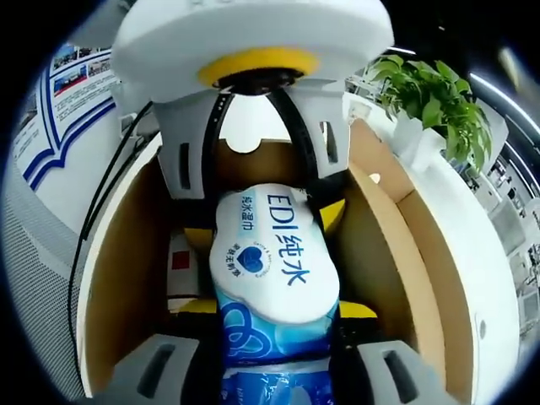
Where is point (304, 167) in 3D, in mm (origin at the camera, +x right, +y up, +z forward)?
(15, 30, 104)

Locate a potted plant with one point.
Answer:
(430, 89)

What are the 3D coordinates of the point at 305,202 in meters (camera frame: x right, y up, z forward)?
(0.021, 0.012, 0.139)

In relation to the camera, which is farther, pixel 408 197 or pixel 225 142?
pixel 408 197

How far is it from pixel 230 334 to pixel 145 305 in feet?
0.23

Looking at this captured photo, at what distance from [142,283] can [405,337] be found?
160 mm

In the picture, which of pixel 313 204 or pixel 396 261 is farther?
pixel 313 204

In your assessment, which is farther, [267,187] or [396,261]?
[267,187]

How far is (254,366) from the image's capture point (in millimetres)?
70

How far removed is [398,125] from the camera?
35.2cm

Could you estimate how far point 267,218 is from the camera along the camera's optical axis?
121mm

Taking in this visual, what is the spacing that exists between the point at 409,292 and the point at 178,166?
141mm

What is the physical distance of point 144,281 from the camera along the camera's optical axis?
0.309 feet

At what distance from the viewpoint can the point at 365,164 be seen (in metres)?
0.16

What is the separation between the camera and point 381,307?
76mm

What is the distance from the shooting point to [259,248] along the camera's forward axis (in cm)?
10.1

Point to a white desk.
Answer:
[439, 182]

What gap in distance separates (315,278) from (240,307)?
4.4 centimetres

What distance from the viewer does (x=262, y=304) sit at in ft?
0.27
